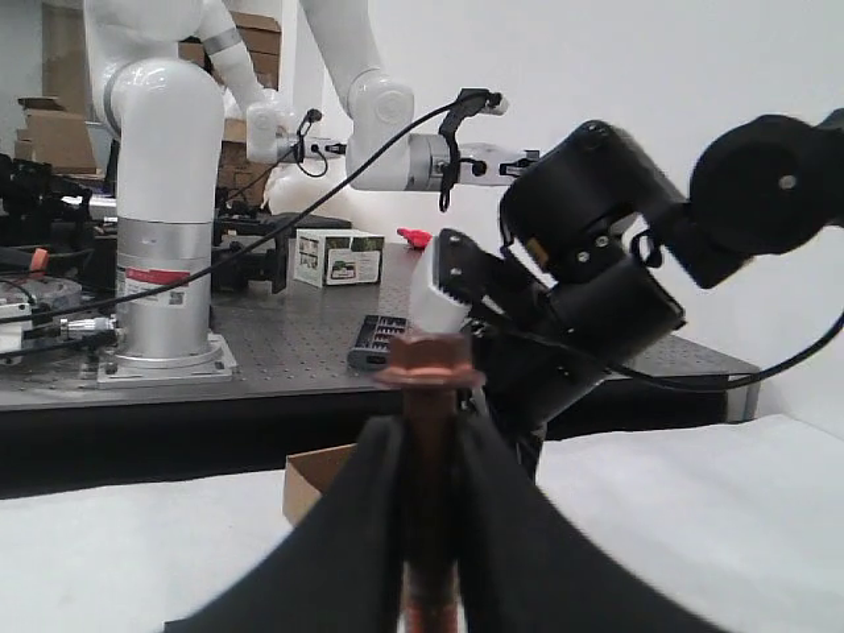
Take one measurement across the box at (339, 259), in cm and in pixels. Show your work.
Physical span ≈ 9.8 cm
Edges: (339, 230), (339, 284)
Span in the image = 284 - 230 = 54 px
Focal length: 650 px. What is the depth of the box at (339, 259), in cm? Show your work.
Distance from the camera = focal length · physical span / span in the image = 650 · 9.8 / 54 = 118.0 cm
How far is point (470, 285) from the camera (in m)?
0.31
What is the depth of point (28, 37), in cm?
345.6
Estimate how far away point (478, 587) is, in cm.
8.7
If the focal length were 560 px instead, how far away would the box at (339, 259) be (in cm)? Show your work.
Distance from the camera = focal length · physical span / span in the image = 560 · 9.8 / 54 = 101.6 cm
